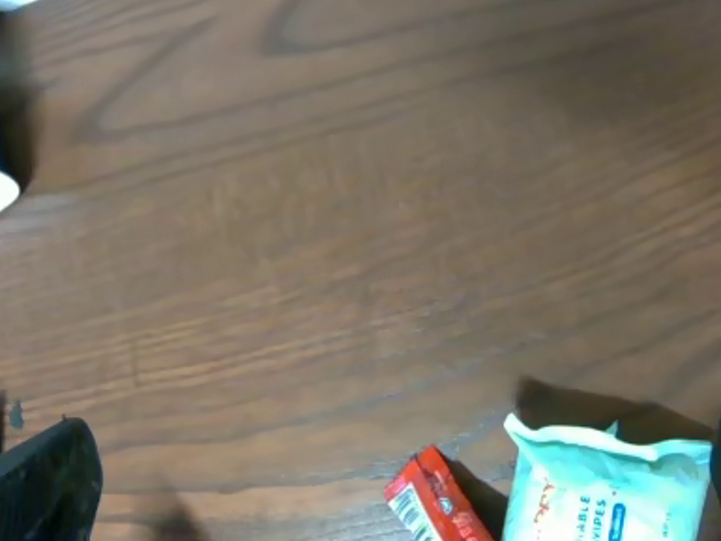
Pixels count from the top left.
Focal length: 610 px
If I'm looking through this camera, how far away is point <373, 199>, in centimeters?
31.3 centimeters
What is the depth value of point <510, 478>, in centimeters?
27.6 centimeters
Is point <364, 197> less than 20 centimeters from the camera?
no
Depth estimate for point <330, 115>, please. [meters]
0.326 meters
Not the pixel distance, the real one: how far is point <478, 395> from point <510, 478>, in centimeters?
3.9 centimeters
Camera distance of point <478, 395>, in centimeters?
28.5 centimeters
